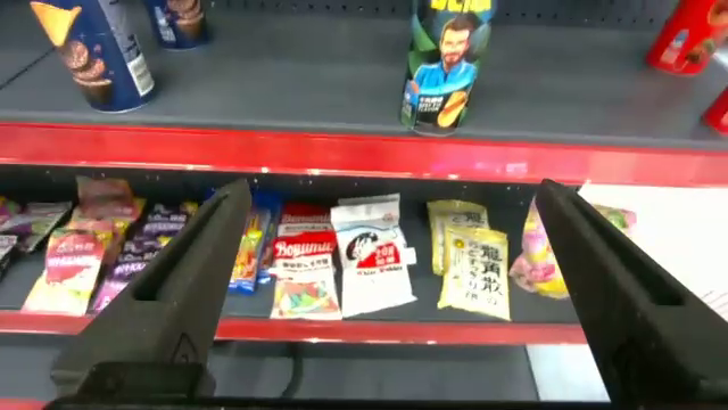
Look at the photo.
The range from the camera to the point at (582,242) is 3.8 inches.
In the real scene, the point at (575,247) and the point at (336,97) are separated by 13.5 inches, point to point.
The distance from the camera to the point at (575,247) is 3.9 inches.
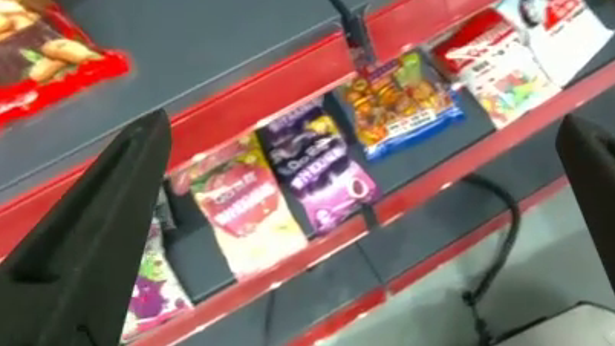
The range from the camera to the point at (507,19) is 31.0 inches.
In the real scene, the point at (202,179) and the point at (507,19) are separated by 21.4 inches, point to point.
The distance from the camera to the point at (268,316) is 43.1 inches.
